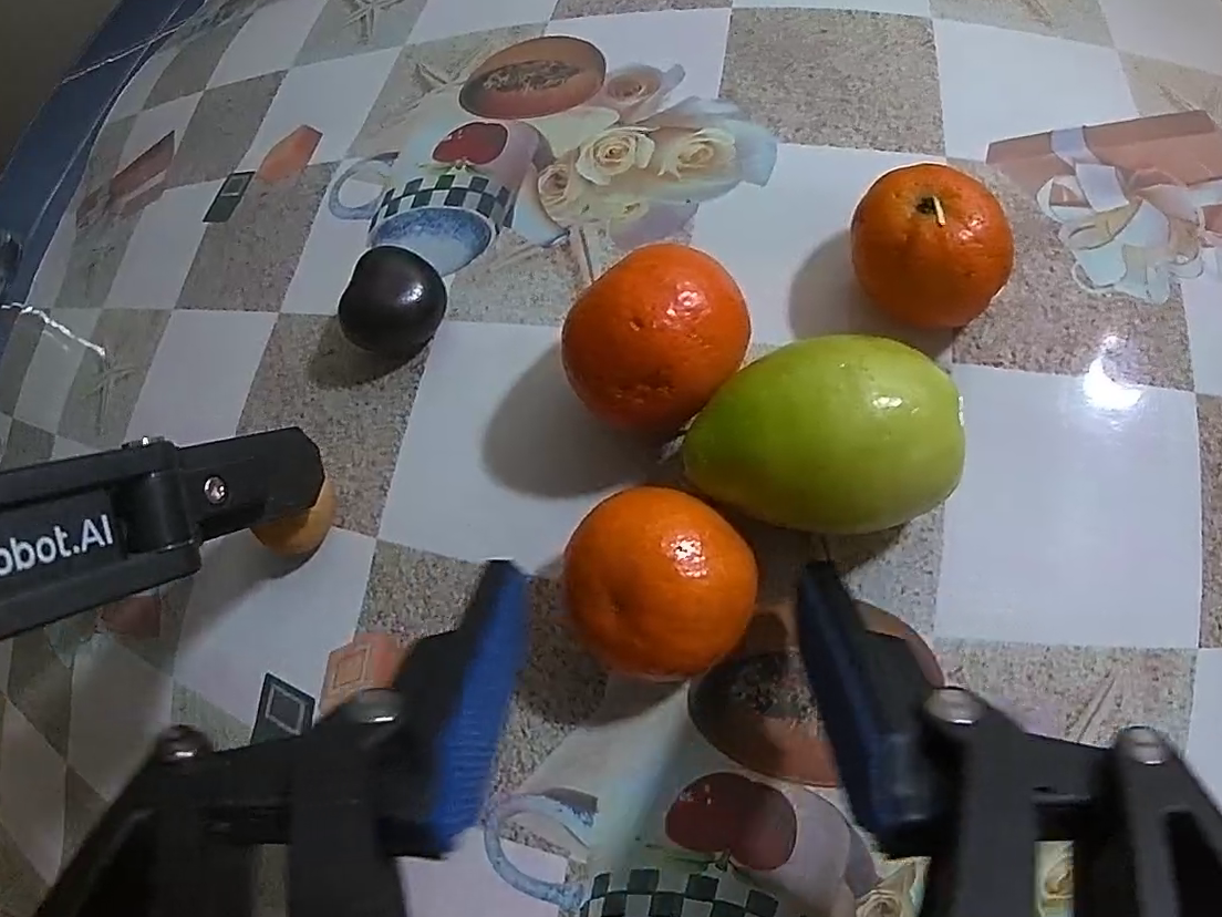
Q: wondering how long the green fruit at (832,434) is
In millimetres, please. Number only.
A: 51
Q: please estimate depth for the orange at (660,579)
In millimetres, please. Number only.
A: 111
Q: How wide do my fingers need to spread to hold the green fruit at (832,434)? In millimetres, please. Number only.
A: 35
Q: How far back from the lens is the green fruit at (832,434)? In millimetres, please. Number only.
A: 111
